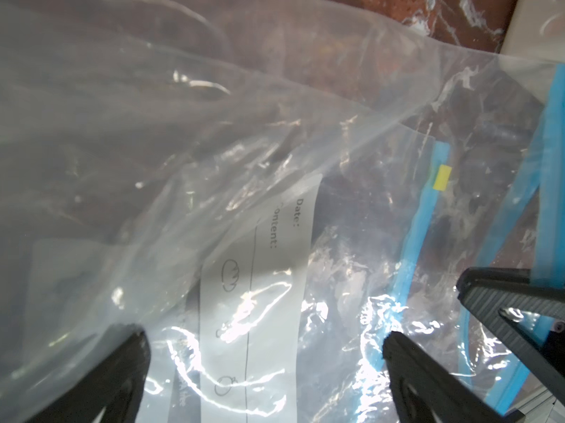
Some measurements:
Should the robot shift its gripper right or left to make more space between the gripper and the bag located at (240, 177)? right
Which vertical direction in the image should the gripper move in to line up with the bag located at (240, 177)? up
Tell me the move, in the camera's own directions (left/right, up/down, forward/back), that brings the bag located at (240, 177) to where the white printed label located at (252, 287) is. Report lengths in inches. Count right and down and forward as positive. +0.2, +1.8, +0.6
